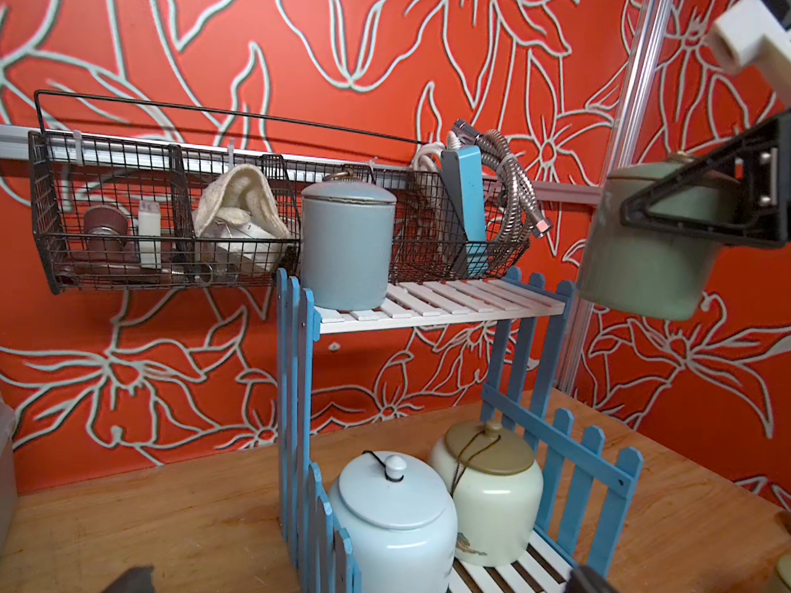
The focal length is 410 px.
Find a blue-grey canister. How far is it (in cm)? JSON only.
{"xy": [349, 210], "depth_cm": 31.2}
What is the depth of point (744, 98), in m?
0.661
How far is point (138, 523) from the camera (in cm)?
48.6
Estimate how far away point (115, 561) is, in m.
0.438
